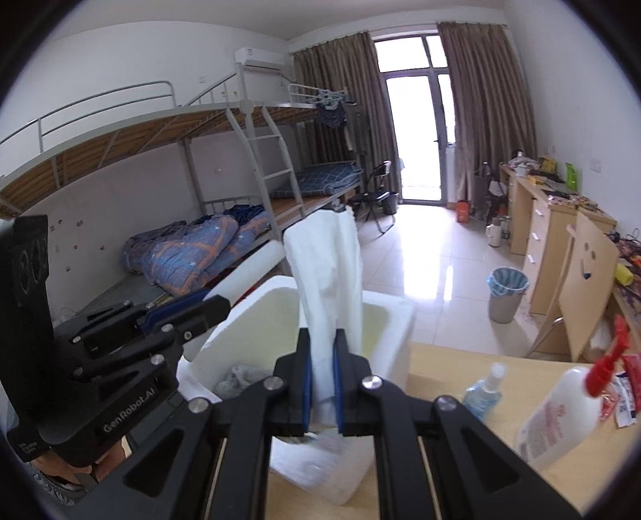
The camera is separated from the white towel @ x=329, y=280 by 0.121 m.
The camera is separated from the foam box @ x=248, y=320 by 0.248 m.
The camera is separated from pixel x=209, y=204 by 2.272 m.
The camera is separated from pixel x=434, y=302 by 1.493 m.
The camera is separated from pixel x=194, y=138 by 2.016 m.
